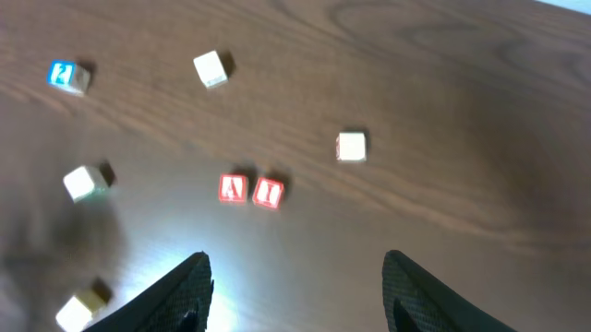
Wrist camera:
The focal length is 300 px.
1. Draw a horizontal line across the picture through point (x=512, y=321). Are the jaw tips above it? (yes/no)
Yes
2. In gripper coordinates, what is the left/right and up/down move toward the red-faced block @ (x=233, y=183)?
Left 7.3 cm, down 9.8 cm
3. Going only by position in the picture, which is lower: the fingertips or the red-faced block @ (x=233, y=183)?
The fingertips
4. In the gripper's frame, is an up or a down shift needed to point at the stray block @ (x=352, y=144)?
Down
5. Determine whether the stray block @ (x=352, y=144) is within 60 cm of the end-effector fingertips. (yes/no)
Yes
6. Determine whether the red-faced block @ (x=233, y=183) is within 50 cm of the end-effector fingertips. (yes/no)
Yes
